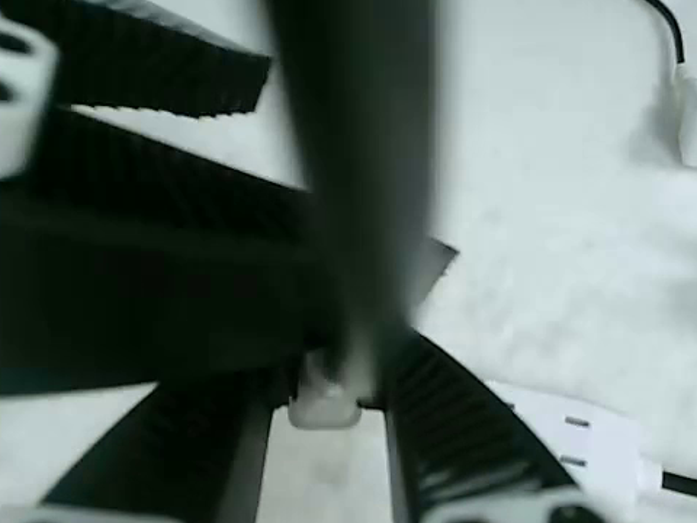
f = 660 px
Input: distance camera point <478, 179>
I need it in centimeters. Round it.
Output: Approximately 31cm.
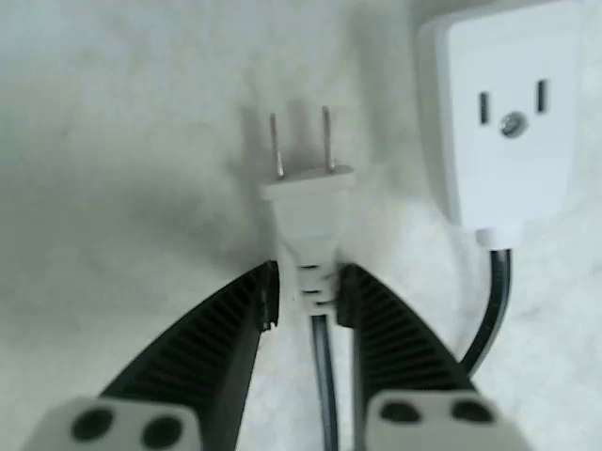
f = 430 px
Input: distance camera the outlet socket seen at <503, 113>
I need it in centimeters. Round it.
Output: Approximately 10cm.
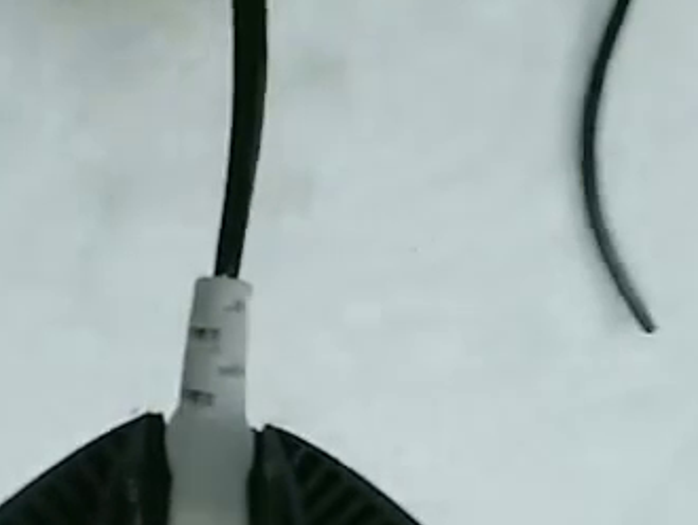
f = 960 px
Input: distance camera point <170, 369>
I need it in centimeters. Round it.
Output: Approximately 21cm.
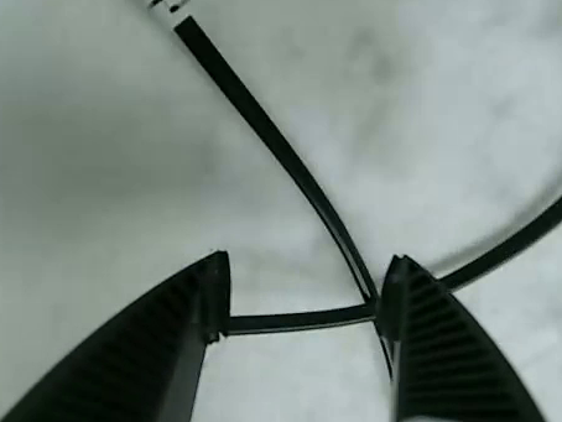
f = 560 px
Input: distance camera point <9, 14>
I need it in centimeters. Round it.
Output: Approximately 13cm.
